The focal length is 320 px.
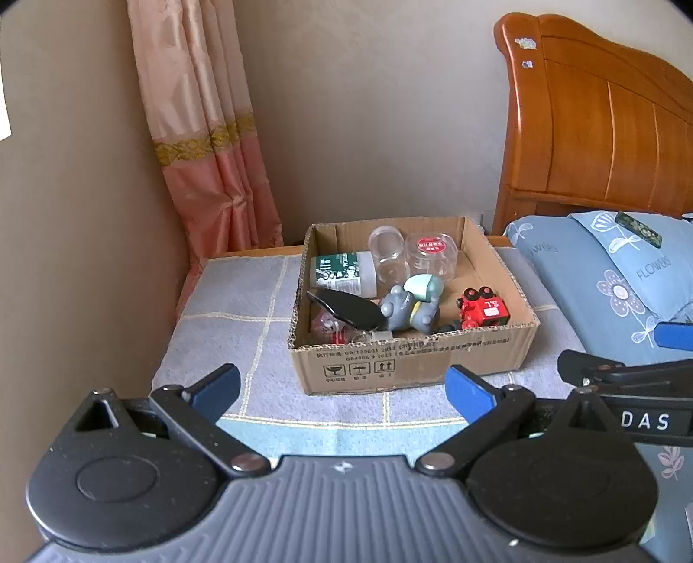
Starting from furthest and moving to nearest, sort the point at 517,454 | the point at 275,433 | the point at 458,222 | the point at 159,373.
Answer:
the point at 458,222
the point at 159,373
the point at 275,433
the point at 517,454

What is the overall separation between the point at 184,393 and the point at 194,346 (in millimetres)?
330

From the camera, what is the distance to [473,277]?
1.470ft

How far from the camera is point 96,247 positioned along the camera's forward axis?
0.460 meters

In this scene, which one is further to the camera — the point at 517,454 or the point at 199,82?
the point at 199,82

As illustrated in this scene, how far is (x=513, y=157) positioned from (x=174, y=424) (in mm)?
921

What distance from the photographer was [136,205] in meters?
0.569

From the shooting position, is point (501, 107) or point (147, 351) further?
point (501, 107)

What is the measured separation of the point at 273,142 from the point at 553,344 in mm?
898

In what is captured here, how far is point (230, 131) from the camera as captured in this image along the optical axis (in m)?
0.626

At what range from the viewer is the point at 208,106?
0.528 metres

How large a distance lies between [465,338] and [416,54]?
835mm

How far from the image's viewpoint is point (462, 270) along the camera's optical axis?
46.2 cm

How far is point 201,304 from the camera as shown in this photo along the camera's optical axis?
1.490ft

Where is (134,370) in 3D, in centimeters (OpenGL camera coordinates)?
(-43.4, -16.7, -55.7)

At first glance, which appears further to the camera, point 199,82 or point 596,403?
point 199,82

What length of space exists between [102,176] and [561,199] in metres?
1.127

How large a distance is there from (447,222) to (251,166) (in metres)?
0.505

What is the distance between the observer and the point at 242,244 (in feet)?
2.445

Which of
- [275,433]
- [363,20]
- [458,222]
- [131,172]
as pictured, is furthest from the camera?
[363,20]

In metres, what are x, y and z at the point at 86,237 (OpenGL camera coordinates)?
(-0.454, 0.093, -0.434)

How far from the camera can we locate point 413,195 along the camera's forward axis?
1.005 metres

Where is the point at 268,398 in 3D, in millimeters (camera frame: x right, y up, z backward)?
(-82, -118, -335)
